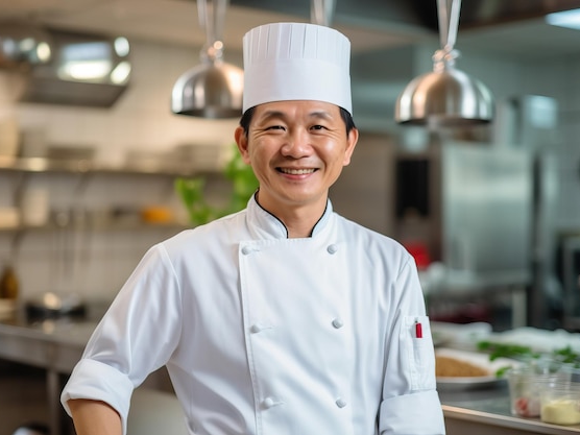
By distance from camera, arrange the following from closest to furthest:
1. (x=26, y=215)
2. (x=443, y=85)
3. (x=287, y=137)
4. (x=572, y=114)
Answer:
(x=287, y=137) < (x=443, y=85) < (x=26, y=215) < (x=572, y=114)

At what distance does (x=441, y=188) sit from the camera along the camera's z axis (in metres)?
6.19

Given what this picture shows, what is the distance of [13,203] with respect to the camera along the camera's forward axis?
5.95m

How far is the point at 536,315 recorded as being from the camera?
6703mm

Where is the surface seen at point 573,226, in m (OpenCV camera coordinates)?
(2.35, 0.08, 7.72)

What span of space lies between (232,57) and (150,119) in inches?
33.7

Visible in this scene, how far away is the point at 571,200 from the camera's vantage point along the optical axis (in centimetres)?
775

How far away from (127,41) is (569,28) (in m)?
3.07

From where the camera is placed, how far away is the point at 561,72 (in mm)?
7805

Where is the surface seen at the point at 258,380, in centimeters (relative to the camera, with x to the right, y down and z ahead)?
(-6, 32, 186)

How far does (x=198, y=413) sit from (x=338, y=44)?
839 mm

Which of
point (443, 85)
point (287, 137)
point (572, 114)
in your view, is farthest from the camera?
point (572, 114)

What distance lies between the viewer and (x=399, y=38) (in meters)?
6.26

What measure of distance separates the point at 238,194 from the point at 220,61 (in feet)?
3.25

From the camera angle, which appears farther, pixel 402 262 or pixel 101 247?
pixel 101 247

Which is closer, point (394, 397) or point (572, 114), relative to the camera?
point (394, 397)

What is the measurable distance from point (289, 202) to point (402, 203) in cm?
467

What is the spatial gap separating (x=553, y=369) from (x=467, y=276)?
12.8ft

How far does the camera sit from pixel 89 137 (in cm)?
630

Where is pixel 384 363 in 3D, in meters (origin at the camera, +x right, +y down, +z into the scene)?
(0.20, 0.30, 1.94)

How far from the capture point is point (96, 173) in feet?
20.6

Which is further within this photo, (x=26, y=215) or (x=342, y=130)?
(x=26, y=215)

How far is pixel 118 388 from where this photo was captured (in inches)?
72.3
